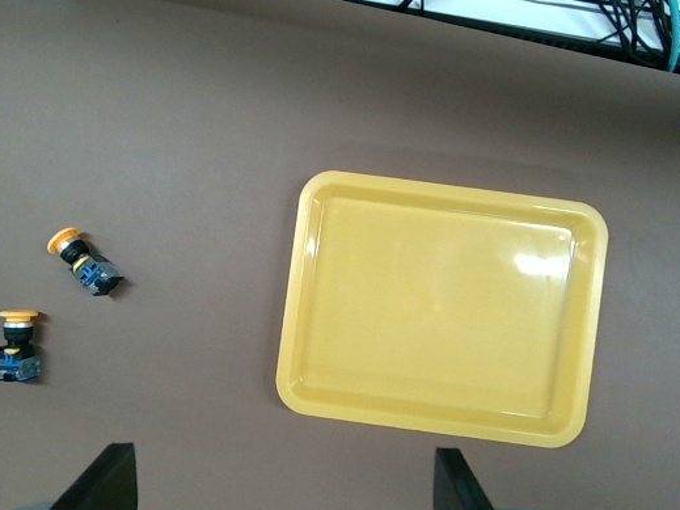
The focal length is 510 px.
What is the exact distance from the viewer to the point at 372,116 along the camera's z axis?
585mm

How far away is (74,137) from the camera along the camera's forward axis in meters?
0.58

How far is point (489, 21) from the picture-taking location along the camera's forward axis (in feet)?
1.96

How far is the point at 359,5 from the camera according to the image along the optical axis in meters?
0.59

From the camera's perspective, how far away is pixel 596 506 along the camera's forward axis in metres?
0.56

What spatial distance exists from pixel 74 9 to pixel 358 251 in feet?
1.44

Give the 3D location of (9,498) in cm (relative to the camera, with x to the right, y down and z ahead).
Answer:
(-38.2, 28.2, 55.9)

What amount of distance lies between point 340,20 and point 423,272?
0.30 meters

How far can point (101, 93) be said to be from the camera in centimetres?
58.7

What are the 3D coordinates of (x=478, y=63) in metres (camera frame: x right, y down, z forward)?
(0.158, -0.217, 0.588)

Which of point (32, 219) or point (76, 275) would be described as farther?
point (32, 219)

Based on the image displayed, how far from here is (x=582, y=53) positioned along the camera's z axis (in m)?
0.61

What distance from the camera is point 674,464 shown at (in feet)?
1.83

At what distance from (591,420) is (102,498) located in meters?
0.57

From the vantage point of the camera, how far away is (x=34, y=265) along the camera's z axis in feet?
1.89

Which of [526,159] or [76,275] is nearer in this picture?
[76,275]

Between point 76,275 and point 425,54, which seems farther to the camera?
point 425,54

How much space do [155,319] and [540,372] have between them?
43.9 cm

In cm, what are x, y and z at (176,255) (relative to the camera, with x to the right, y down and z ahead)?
(-18.8, 0.0, 57.6)

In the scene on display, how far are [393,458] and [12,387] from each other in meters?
0.45

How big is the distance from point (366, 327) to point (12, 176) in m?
0.45
